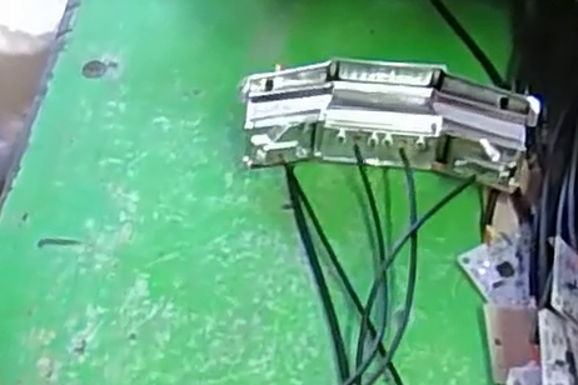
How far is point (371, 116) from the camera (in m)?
0.286
